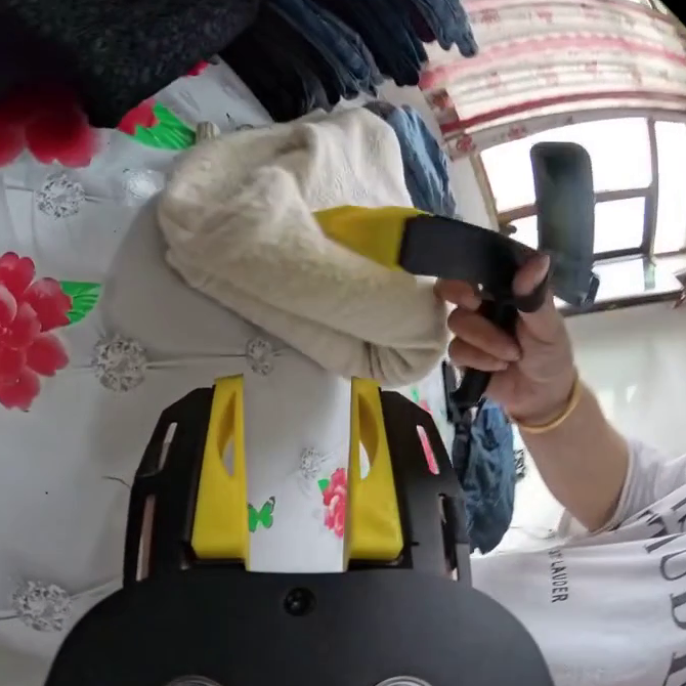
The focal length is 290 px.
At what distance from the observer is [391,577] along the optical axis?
0.153 ft

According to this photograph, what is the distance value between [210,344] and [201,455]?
119 mm

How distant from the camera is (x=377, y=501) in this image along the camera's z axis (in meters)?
0.069

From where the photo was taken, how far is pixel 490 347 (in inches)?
7.22

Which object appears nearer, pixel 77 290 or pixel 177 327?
pixel 77 290

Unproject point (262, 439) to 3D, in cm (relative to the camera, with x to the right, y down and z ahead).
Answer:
(-5.8, 7.0, 19.6)

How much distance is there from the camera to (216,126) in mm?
223

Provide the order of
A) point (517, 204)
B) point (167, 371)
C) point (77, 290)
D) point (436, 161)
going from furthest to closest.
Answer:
1. point (517, 204)
2. point (436, 161)
3. point (167, 371)
4. point (77, 290)

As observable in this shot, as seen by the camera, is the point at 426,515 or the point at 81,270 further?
the point at 81,270

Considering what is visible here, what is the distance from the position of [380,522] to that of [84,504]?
133 mm

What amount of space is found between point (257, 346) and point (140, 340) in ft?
0.301

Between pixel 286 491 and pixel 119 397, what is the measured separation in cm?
14.3

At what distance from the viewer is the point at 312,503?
0.225 meters

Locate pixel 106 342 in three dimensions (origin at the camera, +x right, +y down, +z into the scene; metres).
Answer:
(-0.122, -0.004, 0.118)

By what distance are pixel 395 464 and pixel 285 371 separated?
167 mm

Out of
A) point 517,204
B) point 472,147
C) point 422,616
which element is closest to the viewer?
point 422,616

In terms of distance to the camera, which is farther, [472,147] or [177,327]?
[472,147]

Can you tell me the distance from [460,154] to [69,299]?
1781mm

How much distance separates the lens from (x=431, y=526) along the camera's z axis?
0.064 m

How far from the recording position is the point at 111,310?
0.124m

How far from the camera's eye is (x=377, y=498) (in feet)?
0.230

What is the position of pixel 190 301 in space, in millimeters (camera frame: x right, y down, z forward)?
(-98, -29, 171)

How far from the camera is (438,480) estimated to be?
0.077 meters
